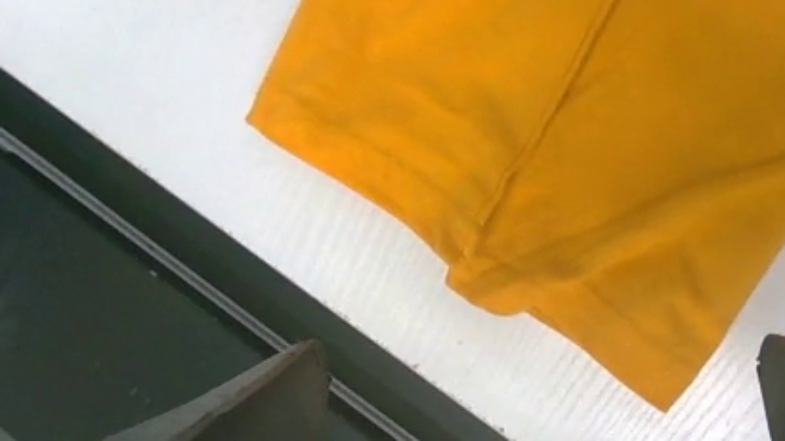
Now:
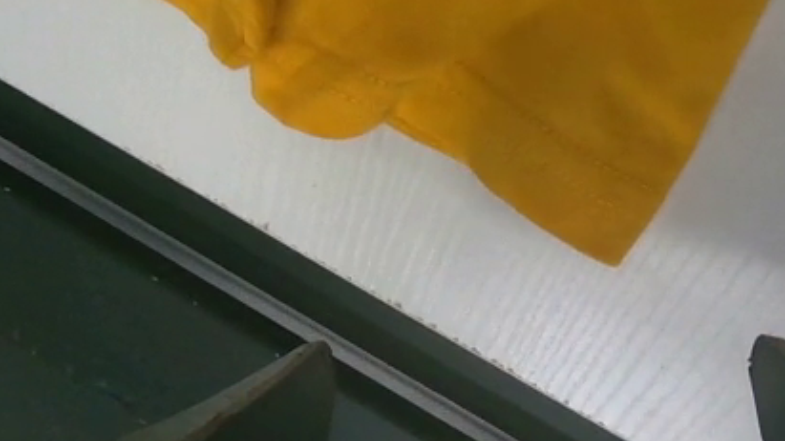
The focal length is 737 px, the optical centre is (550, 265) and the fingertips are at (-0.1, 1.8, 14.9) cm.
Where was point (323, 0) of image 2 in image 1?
[508, 235]
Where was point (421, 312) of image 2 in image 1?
[517, 436]
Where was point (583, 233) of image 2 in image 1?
[648, 390]
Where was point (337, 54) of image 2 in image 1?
[511, 266]
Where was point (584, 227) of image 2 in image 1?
[649, 386]
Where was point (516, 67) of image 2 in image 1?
[619, 289]
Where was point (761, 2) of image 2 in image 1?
[762, 272]
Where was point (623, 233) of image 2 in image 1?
[672, 392]
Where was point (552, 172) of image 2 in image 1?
[634, 351]
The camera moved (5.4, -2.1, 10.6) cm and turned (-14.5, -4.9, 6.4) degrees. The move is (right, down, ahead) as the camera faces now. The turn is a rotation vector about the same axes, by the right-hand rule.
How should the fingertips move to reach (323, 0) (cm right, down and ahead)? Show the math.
Match in image 1: (508, 235)
Lens distortion: small
Without the rotation = (508, 235) rotated by (14.5, 4.9, -6.4) degrees = (557, 44)
Parallax in x = 557 - 323 = 234 px
Pixels from centre = 557 - 550 = 7 px
Depth = (focal length × move right - pixels from centre × move ahead) / parallax = (737 × 5.4 - 7 × 10.6) / 234 = (3979.8 - 74.2) / 234 = 3905.6 / 234 = 16.7 cm
Right of the camera = (x - centre x) × depth / focal length = (323 - 550) × 16.7 / 737 = -5.1 cm
Down from the camera = (y - centre y) × depth / focal length = (0 - 265) × 16.7 / 737 = -6.0 cm
Offset = (right, down, depth) - fingertips = (-5.1, -6.0, 16.7) - (-0.1, 1.8, 14.9) = (-5.0, -7.8, 1.8) cm
Between the fingers? no
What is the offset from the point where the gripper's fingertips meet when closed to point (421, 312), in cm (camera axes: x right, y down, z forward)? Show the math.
Match in image 1: (517, 436)
Lens distortion: small
Without the rotation = (517, 436) rotated by (14.5, 4.9, -6.4) degrees = (589, 246)
Parallax in x = 589 - 421 = 168 px
Pixels from centre = 589 - 550 = 39 px
Depth = (focal length × move right - pixels from centre × move ahead) / parallax = (737 × 5.4 - 39 × 10.6) / 168 = (3979.8 - 413.4) / 168 = 3566.4 / 168 = 21.2 cm
Right of the camera = (x - centre x) × depth / focal length = (421 - 550) × 21.2 / 737 = -3.7 cm
Down from the camera = (y - centre y) × depth / focal length = (312 - 265) × 21.2 / 737 = 1.4 cm
Offset = (right, down, depth) - fingertips = (-3.7, 1.4, 21.2) - (-0.1, 1.8, 14.9) = (-3.6, -0.4, 6.3) cm
Between the fingers? no
